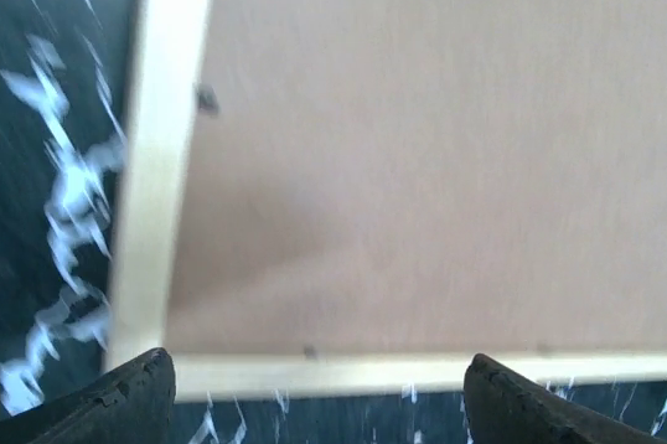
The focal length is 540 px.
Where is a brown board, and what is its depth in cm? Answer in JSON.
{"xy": [534, 173], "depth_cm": 22.5}
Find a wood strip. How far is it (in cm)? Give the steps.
Pixel: (166, 34)
Endpoints: (122, 177), (182, 185)
Size in pixels = sqrt((182 - 122)^2 + (185 - 177)^2) = 61 px
True size: about 1.8 cm
Depth = focal length * true size / size in pixels = 540 * 1.8 / 61 = 15.9 cm
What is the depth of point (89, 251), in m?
0.168
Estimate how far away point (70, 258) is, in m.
0.166
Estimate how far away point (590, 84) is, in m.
0.217
